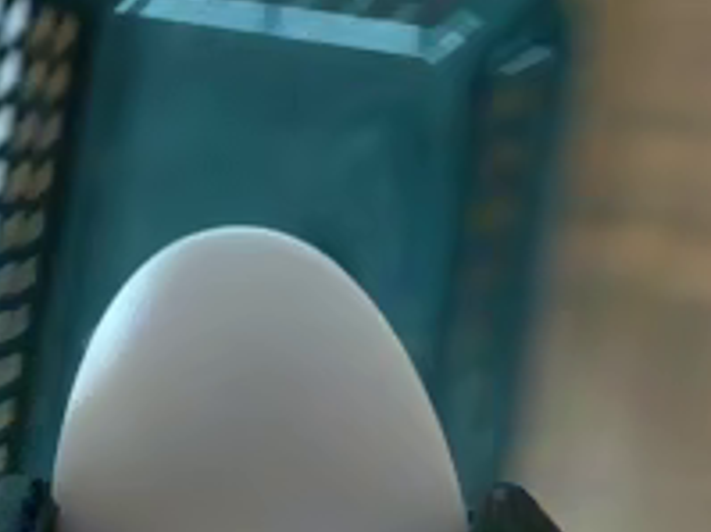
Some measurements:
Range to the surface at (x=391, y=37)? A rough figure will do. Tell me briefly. The surface at (x=391, y=37) sits 30 centimetres from the camera.
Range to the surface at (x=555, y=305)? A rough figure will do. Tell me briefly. The surface at (x=555, y=305) sits 31 centimetres from the camera.
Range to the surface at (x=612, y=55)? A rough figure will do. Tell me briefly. The surface at (x=612, y=55) sits 30 centimetres from the camera.
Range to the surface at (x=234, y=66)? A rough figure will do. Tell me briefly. The surface at (x=234, y=66) sits 30 centimetres from the camera.
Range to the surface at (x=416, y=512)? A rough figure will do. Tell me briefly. The surface at (x=416, y=512) sits 9 centimetres from the camera.
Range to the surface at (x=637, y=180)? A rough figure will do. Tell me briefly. The surface at (x=637, y=180) sits 31 centimetres from the camera.
